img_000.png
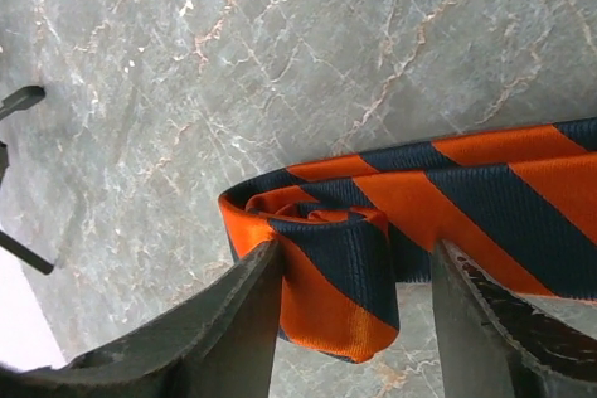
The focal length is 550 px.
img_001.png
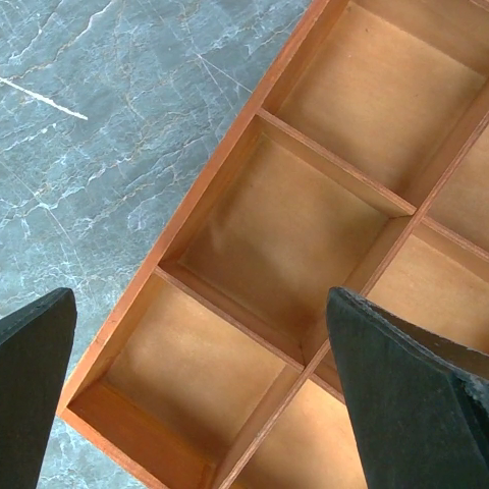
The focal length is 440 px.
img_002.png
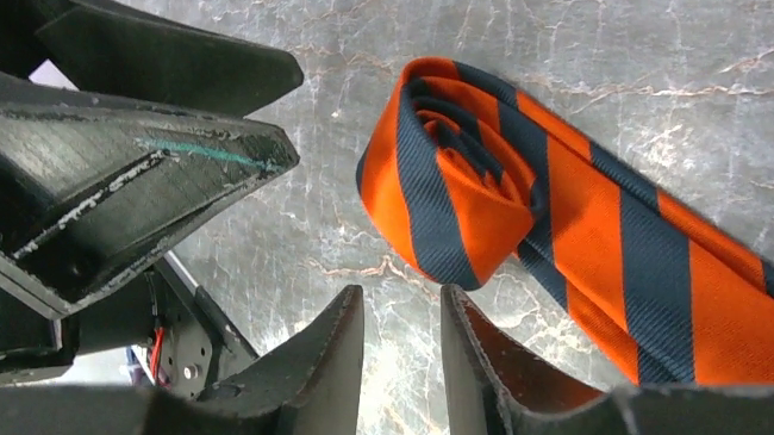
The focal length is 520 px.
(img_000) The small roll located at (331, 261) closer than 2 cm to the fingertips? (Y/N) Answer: Y
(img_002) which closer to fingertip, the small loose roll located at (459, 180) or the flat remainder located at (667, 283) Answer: Nearer: the small loose roll
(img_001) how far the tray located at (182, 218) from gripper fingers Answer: The gap is 5.9 cm.
